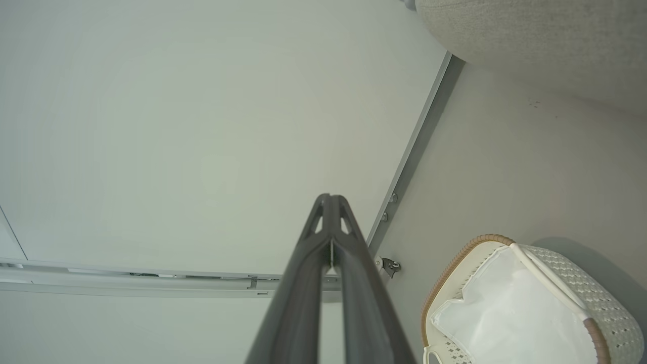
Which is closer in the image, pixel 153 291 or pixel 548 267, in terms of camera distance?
pixel 548 267

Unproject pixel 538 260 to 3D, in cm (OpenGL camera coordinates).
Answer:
(27.5, -10.2, -30.8)

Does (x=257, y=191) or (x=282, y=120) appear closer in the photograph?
(x=282, y=120)

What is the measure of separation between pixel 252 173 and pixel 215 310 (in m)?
0.451

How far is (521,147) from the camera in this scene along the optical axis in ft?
1.613

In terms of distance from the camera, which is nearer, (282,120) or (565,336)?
(565,336)

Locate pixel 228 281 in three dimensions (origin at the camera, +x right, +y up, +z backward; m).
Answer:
(-0.351, -0.376, -0.914)

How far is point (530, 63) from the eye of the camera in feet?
0.781

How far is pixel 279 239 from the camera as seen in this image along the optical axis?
88.6 cm

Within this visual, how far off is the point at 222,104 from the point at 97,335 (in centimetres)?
72.8

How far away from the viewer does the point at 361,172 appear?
2.560 ft

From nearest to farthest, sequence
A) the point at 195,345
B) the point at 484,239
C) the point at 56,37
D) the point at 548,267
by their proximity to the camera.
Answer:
the point at 548,267, the point at 484,239, the point at 56,37, the point at 195,345

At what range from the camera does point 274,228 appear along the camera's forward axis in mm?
855

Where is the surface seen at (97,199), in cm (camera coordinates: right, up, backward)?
(-66.4, -5.7, -70.7)

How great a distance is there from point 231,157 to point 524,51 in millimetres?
657

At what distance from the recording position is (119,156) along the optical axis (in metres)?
0.650

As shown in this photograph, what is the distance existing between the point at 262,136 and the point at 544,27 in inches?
23.68

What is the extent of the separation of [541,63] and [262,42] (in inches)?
20.85

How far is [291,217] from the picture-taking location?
33.00 inches

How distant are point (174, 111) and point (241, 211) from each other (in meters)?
0.347

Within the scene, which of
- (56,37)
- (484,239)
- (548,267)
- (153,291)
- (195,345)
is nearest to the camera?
(548,267)

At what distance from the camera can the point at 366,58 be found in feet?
2.005

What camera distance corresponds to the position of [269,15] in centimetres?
54.2
